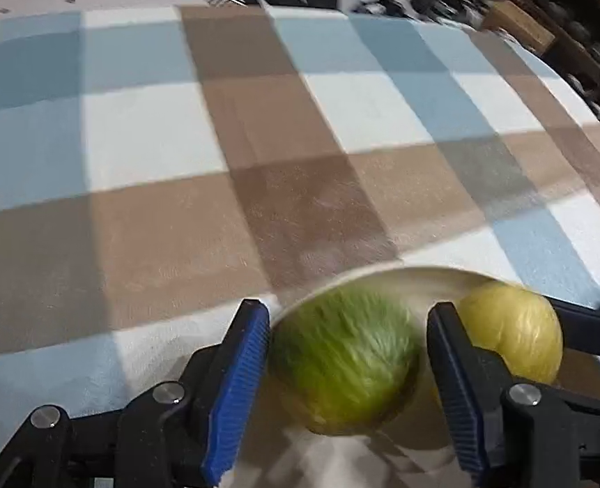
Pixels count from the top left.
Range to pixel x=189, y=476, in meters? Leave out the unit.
0.072
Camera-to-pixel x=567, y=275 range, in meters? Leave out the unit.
0.222
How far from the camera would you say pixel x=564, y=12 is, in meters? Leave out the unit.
1.145
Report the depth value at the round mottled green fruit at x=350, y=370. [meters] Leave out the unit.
0.096
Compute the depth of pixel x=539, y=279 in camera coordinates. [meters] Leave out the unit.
0.215
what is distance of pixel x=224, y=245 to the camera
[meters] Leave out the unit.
0.179
